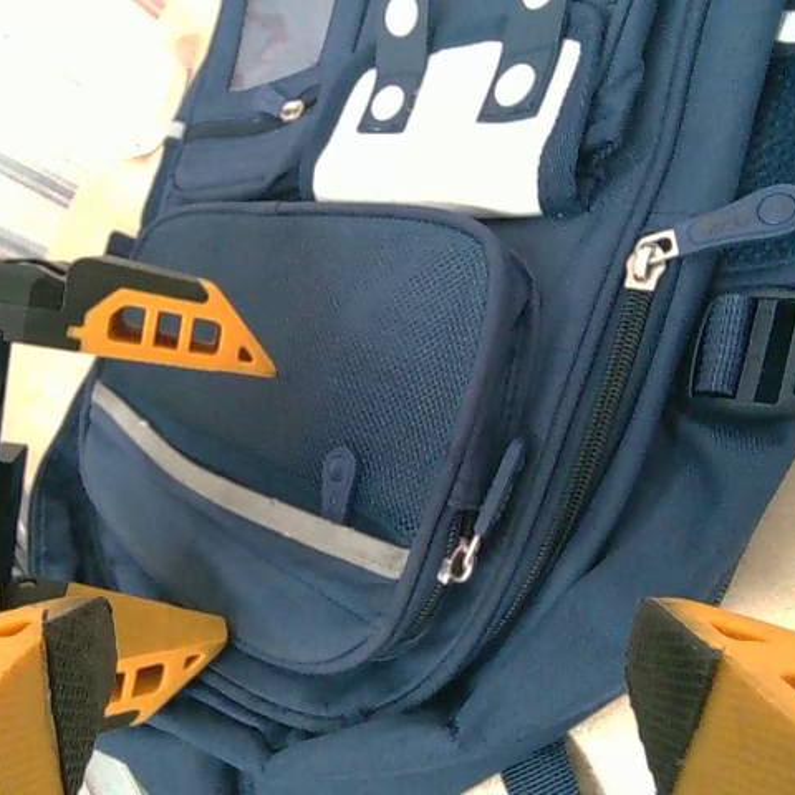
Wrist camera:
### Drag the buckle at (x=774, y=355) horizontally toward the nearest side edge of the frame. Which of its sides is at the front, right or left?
right

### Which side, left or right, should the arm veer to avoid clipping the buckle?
left

